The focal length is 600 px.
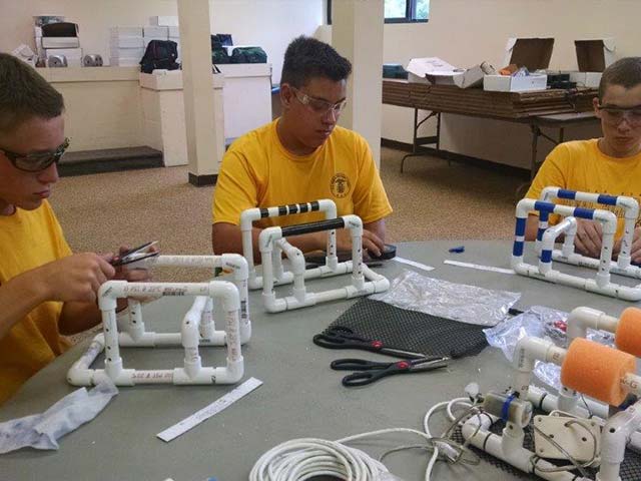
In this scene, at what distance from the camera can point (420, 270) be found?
1.60 metres

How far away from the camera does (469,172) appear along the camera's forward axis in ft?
19.6

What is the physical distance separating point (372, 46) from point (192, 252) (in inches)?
66.2

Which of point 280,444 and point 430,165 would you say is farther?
point 430,165

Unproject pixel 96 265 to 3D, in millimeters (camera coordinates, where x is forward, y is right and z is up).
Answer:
(1059, -394, -43)

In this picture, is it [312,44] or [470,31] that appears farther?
[470,31]

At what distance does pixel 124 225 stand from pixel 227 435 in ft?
12.2

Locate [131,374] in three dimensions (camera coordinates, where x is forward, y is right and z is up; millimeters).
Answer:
(1058, -332, -235)

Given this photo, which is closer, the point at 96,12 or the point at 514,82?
the point at 514,82

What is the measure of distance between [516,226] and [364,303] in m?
0.50

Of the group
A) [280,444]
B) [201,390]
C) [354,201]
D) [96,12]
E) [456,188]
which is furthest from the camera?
[96,12]

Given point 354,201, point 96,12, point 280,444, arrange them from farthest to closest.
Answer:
point 96,12
point 354,201
point 280,444

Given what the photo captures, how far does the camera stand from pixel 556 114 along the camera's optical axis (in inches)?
171

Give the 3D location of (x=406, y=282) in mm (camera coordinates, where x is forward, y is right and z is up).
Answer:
(1493, 212, -103)

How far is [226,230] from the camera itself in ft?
5.63

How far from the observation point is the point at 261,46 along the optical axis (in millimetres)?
7898

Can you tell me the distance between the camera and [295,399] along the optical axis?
40.2 inches

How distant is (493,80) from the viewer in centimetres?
438

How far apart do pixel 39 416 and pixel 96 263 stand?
0.27 m

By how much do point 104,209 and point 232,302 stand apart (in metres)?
4.11

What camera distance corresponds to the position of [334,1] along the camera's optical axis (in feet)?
11.9

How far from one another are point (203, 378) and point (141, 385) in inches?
4.4

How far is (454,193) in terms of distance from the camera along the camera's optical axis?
5.21 metres
